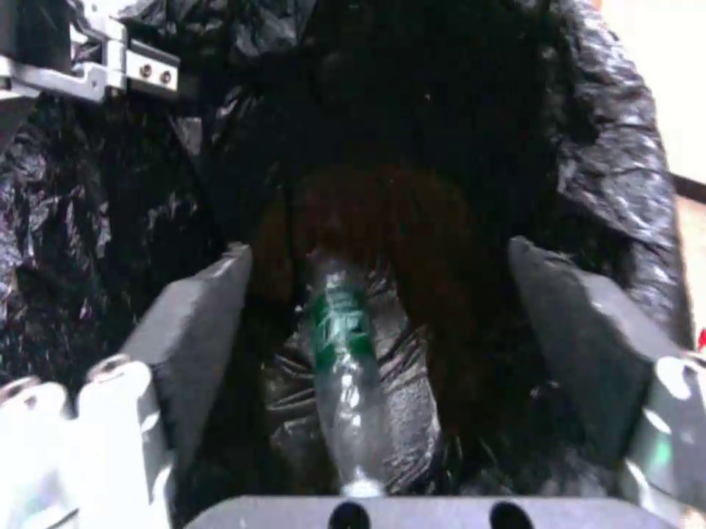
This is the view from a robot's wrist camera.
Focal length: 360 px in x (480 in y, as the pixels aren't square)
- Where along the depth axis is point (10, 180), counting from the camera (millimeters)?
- 174 mm
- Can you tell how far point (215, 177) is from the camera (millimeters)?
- 270 mm
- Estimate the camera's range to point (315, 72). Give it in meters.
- 0.246 m
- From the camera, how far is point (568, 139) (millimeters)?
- 162 mm
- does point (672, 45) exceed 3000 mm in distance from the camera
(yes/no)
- No
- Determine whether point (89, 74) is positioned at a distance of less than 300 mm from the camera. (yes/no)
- Yes
